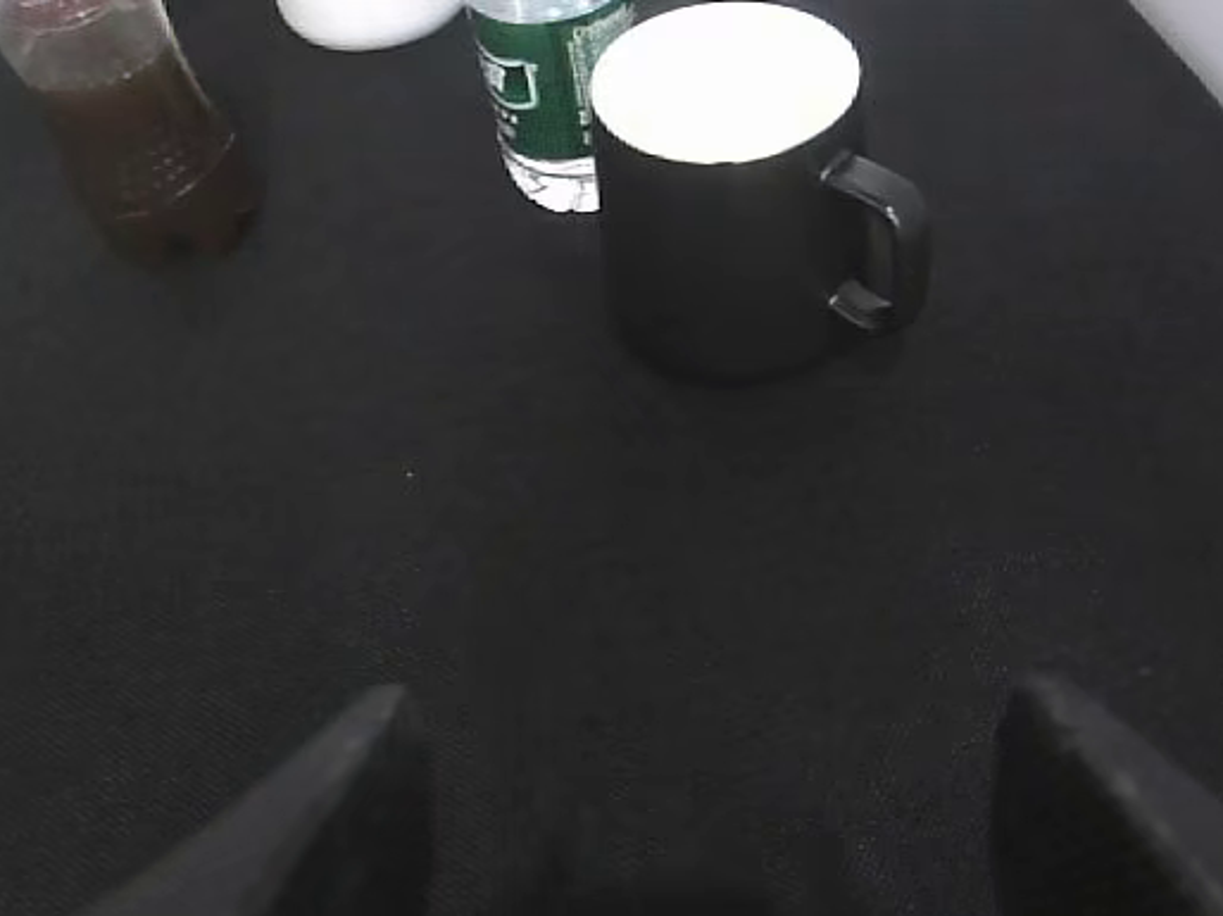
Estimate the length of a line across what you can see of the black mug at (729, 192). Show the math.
Actual span ≈ 9.3 cm
Endpoints: (601, 207), (899, 174)
Span in the image = √((899 − 601)² + (207 − 174)²) = 300 px
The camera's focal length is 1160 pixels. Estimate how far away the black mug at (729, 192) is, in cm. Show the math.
Depth = focal length × actual span / span in the image = 1160 × 9.3 / 300 = 36.0 cm
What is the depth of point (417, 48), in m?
0.521
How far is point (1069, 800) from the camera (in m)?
0.098
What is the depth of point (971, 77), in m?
0.485
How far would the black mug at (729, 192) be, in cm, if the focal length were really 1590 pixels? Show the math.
Depth = focal length × actual span / span in the image = 1590 × 9.3 / 300 = 49.3 cm
